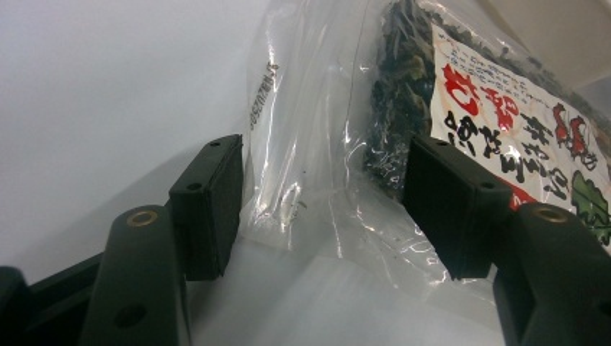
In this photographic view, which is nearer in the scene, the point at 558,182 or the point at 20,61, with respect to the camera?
the point at 20,61

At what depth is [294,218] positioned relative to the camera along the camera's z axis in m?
0.102

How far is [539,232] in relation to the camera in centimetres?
6.4

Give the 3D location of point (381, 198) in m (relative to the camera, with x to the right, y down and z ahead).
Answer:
(0.028, 0.009, 0.117)

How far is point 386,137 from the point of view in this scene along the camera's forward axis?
0.399 ft

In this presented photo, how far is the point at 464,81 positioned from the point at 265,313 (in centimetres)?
13.1

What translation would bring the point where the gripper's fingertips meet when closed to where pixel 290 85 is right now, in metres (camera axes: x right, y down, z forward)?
(-0.010, -0.029, 0.012)

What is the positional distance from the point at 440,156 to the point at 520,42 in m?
0.205

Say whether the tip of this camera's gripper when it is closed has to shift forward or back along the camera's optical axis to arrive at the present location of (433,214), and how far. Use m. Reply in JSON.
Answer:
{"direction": "back", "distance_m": 0.017}

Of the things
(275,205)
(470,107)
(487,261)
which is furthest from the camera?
(470,107)

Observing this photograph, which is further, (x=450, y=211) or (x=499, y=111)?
(x=499, y=111)

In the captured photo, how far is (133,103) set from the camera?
0.324 ft

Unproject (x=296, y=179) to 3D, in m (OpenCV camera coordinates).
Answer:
(-0.003, 0.002, 0.107)

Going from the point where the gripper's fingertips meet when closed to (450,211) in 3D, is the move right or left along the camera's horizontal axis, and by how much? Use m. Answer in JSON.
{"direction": "right", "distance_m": 0.034}

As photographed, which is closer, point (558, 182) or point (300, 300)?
point (300, 300)

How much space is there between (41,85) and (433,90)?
0.441ft

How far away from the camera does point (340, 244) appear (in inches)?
4.30

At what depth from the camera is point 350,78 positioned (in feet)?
0.442

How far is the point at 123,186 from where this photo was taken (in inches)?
3.55

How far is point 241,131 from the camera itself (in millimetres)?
109

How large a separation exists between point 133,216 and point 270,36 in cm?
9.1

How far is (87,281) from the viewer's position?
65 millimetres

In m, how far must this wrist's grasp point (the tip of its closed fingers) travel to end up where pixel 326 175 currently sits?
0.008

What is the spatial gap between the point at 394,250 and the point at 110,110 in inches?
4.14

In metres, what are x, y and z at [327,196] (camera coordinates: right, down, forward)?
(0.008, 0.008, 0.109)

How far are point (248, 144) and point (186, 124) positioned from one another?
2.2 centimetres

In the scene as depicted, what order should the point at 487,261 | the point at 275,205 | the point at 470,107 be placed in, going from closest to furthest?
the point at 487,261, the point at 275,205, the point at 470,107
